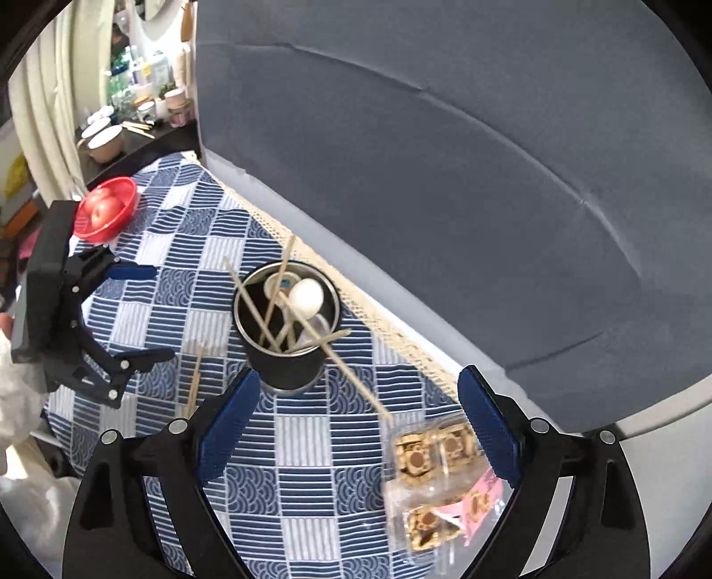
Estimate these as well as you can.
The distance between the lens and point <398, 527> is 0.28 metres.
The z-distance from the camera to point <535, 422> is 0.07 metres.
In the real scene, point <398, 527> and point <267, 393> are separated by 0.27 metres, point to point.
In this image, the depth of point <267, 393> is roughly 0.35 metres.
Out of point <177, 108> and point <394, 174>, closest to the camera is point <394, 174>.
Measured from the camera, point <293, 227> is 0.51 metres away.
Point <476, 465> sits 0.31 metres from the camera.
